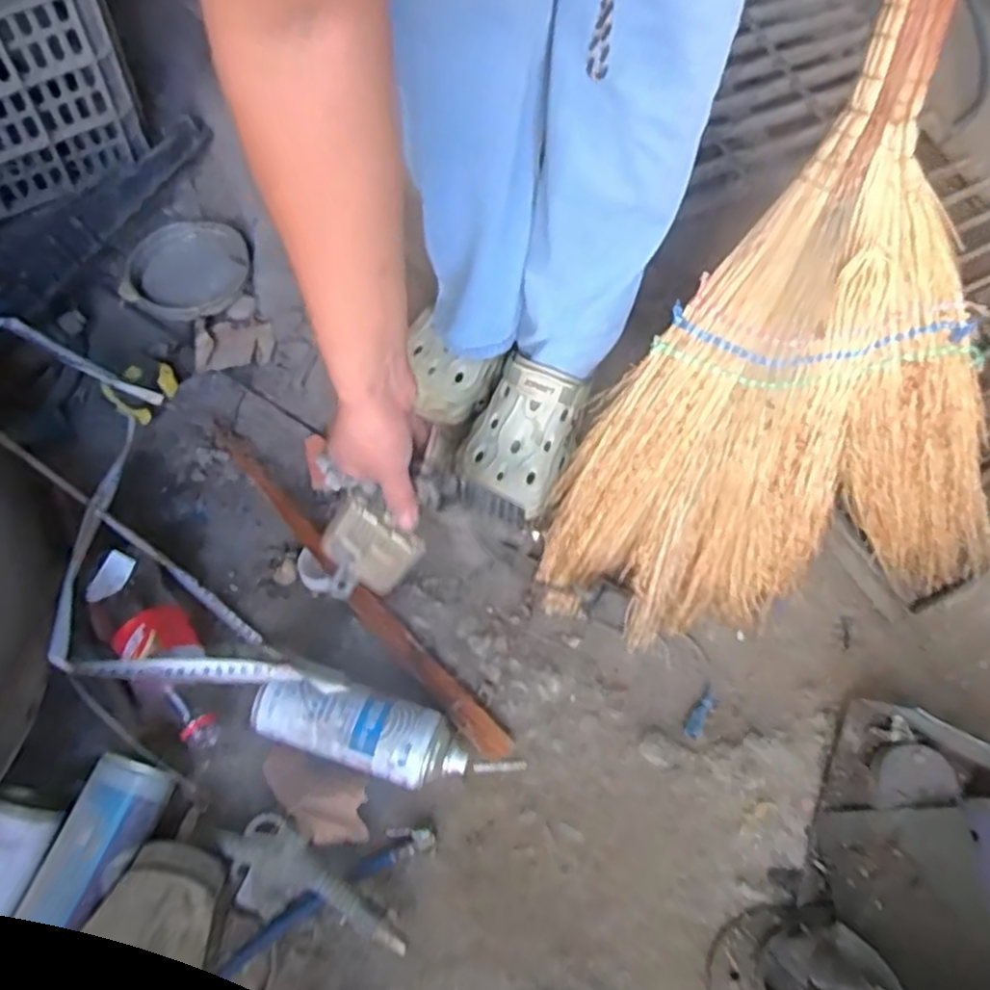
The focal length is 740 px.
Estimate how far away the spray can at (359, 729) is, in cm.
64.2
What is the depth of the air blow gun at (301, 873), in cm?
60.1
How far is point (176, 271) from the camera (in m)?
0.886
